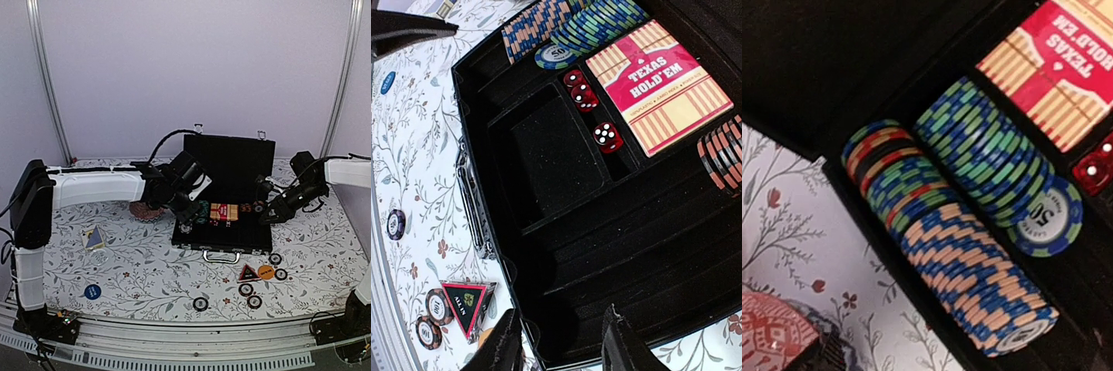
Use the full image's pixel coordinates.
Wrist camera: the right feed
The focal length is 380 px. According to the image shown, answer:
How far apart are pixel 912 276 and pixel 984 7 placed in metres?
0.142

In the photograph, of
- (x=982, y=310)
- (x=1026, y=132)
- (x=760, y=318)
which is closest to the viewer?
(x=982, y=310)

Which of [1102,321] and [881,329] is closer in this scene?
[1102,321]

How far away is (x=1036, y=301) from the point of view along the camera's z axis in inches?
6.26

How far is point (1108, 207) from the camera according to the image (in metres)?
0.159

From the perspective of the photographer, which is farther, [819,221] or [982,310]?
[819,221]

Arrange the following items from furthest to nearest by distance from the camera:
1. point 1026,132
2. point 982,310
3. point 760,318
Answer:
1. point 760,318
2. point 1026,132
3. point 982,310

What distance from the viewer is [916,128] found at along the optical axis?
0.627 ft

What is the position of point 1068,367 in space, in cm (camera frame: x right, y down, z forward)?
(7.0, 9.5, 17.1)

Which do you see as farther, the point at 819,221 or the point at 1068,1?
the point at 819,221

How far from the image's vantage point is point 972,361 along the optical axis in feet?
0.553

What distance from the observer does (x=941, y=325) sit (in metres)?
0.176

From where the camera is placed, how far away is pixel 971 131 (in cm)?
17.0

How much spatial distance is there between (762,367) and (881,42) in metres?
0.226

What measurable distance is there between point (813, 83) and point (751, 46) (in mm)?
39

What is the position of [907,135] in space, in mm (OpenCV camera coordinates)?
(-11, -26, 196)

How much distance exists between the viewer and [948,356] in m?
0.205

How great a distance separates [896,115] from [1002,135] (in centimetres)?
5.9

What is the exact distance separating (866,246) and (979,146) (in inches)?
4.16

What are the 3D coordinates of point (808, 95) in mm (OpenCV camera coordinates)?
(-64, -47, 191)

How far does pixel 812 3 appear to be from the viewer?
161mm

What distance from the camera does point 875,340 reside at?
0.225 m

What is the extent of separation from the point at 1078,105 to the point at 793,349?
0.762ft
